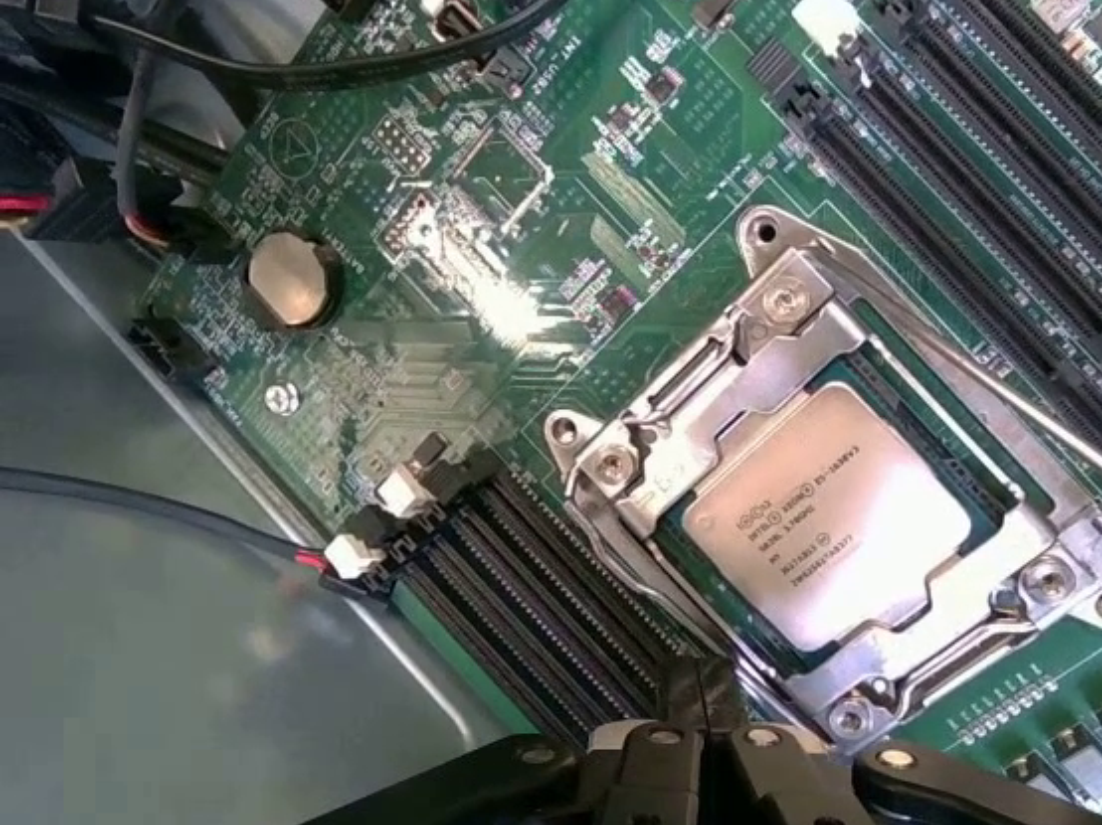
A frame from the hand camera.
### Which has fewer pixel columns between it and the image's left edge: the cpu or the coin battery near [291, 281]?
the coin battery

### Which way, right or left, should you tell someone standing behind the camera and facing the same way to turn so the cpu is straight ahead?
right

